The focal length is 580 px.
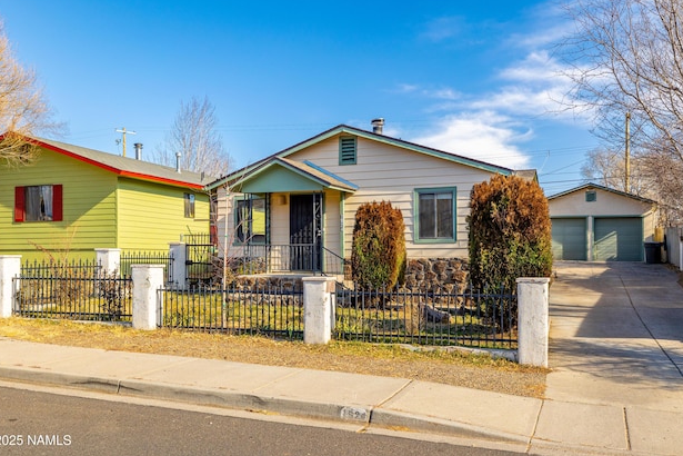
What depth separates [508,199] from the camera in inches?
377

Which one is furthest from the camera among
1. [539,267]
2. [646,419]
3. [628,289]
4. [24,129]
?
[24,129]

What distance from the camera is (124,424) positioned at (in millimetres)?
5857

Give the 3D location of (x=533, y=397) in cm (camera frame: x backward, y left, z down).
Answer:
(-677, -222, 195)

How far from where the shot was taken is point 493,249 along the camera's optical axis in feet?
31.7

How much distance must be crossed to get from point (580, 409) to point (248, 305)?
9748mm

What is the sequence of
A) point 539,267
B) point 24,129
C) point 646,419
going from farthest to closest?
point 24,129
point 539,267
point 646,419

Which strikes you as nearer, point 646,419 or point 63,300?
point 646,419

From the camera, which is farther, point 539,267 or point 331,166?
point 331,166

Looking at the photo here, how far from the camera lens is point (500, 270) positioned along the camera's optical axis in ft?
31.5

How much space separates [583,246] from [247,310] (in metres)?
19.6

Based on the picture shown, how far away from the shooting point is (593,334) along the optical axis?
10.5 m

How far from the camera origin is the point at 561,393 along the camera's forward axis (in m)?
6.99

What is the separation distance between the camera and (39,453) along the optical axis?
497 centimetres

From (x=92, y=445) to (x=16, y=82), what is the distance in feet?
61.1

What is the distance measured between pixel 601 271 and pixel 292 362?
16910 millimetres

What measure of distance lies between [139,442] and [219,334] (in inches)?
200

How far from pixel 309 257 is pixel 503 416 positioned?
38.1 ft

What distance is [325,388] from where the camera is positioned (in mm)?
6932

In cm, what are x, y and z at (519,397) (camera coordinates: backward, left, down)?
(-674, -204, 194)

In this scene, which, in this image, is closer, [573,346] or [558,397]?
[558,397]

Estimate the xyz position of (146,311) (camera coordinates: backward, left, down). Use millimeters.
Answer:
(-10750, 3595, 1541)

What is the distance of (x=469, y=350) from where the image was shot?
28.6ft
